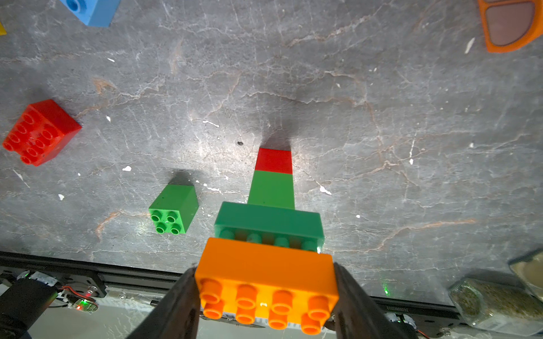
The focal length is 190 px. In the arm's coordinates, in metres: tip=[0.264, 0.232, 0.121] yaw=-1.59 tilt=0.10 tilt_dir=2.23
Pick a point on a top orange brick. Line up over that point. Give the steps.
Top orange brick: pixel (266, 263)
Where the gripper would land: (267, 277)
Error right in the picture ≈ 0.000 m
Error up in the picture ≈ 0.012 m
Picture right, in the arm's axes = (cos(yaw), sin(yaw)) = (cos(-1.59), sin(-1.59)) = (-0.019, -1.000)
Picture up, in the arm's axes = (-sin(yaw), cos(yaw)) = (1.000, -0.019)
Move = error right × picture right + error up × picture up = 0.000 × (-0.019, -1.000) + 0.012 × (1.000, -0.019) = (0.012, 0.000) m
New position = tip + move = (0.264, 0.232) + (0.012, 0.000) = (0.276, 0.232) m
Distance to move = √(0.012² + 0.000²) = 0.012 m
Lined up before the move (within 0.02 m)? 0.012 < 0.02, so yes
